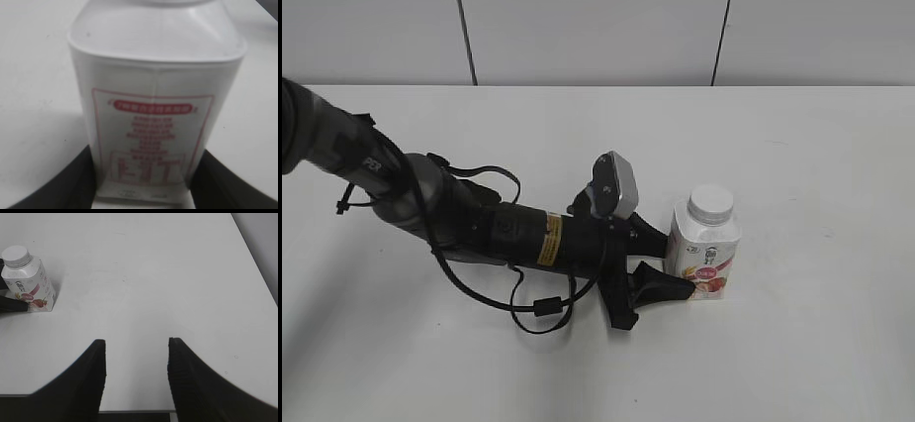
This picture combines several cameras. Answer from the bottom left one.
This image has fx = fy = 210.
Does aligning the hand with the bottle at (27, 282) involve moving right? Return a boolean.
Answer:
false
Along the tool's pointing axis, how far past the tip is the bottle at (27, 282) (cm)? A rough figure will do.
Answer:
Roughly 24 centimetres ahead of the tips.
